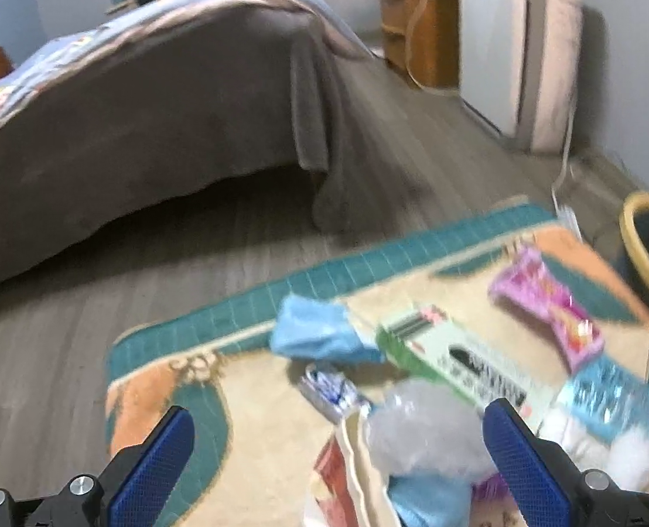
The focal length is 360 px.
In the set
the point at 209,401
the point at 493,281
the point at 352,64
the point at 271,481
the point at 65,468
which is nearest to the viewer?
the point at 271,481

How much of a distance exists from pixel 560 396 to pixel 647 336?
0.123m

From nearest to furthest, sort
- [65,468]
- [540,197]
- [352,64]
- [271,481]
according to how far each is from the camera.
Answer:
1. [271,481]
2. [65,468]
3. [540,197]
4. [352,64]

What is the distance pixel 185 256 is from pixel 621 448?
0.803 meters

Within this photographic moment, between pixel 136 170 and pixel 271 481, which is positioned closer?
pixel 271 481

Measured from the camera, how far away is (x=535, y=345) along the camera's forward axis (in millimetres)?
253

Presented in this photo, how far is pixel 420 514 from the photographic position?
136 mm

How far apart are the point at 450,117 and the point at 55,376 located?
4.503ft

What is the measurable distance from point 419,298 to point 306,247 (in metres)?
0.446

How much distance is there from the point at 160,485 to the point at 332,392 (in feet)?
0.589

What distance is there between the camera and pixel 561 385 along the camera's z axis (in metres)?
0.223

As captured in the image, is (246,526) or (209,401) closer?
(246,526)

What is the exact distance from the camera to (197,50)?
1.778 ft

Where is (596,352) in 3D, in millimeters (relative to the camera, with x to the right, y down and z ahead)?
(217, 65, 222)

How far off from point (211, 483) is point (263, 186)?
0.800m

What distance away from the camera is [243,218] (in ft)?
2.735

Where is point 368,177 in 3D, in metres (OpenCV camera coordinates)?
(0.108, -0.218, 0.890)

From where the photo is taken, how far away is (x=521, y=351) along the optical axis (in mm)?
253

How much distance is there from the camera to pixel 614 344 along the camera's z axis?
0.759 feet

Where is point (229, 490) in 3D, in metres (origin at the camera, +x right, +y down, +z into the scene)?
(-0.069, 0.155, 0.208)

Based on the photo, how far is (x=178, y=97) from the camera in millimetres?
586

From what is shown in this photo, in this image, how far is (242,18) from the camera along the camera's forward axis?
52.1 cm

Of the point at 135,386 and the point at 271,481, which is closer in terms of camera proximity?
the point at 271,481
